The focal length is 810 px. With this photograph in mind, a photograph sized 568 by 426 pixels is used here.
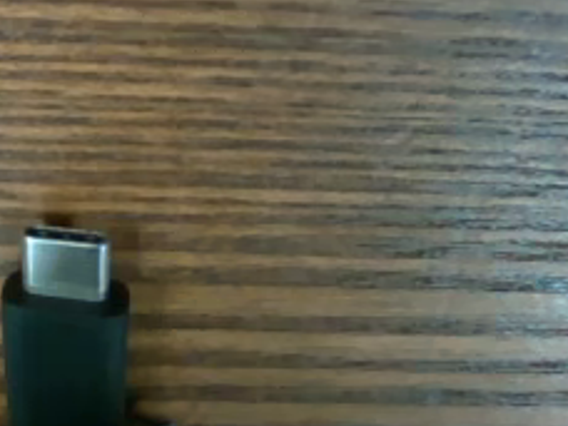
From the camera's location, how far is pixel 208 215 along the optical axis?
7.8cm

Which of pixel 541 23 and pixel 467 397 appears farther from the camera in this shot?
pixel 467 397

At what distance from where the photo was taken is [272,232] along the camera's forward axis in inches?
3.17

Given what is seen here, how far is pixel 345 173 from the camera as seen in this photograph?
7.9 cm

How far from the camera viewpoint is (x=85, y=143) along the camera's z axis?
7.2 cm

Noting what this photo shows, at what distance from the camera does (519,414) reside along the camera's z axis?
100mm

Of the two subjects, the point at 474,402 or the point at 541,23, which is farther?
the point at 474,402

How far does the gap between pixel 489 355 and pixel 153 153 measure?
1.74 inches

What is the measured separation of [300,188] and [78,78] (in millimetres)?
23

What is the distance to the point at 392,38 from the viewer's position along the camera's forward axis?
0.073 metres

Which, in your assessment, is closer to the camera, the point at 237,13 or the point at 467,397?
the point at 237,13

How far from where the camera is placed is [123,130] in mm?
72

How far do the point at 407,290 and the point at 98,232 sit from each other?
0.032 meters

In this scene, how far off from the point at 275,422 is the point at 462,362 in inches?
0.83

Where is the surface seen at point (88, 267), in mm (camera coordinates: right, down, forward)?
(-18, 5, 75)

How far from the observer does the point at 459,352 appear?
3.67 inches

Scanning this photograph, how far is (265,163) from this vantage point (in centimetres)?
7.6

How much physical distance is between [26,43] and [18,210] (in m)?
0.017

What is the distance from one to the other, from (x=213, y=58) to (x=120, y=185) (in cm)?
1.5

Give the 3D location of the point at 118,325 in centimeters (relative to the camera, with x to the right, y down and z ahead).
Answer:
(-1.6, 1.1, 7.8)

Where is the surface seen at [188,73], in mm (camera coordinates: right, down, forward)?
(-8, -12, 70)
